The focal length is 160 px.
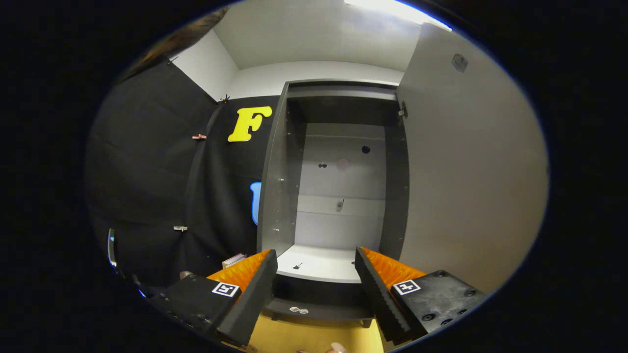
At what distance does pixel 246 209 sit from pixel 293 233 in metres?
0.343

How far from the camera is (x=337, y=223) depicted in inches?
22.61

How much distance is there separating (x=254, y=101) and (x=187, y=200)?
90.4cm

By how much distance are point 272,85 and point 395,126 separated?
108.1 centimetres

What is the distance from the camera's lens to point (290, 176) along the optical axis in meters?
0.519

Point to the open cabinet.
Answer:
[338, 195]

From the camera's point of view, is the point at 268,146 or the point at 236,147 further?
the point at 236,147

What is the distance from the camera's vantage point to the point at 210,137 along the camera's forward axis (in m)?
0.887

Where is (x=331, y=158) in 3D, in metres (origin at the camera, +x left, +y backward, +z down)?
(-0.067, -0.629, -0.100)

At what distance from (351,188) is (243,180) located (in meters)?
0.568

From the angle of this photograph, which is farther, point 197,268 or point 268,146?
point 197,268

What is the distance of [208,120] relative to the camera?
3.016 ft

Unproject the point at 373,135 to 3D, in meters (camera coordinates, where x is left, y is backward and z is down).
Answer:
(-0.252, -0.619, -0.221)

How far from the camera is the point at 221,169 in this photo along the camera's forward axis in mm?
824

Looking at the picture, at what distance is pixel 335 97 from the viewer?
0.415 metres

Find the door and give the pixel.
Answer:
(465, 171)

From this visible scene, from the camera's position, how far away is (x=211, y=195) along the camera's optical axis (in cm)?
79.0

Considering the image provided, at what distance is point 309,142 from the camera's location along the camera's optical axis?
0.659 m

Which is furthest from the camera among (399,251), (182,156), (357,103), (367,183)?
(182,156)
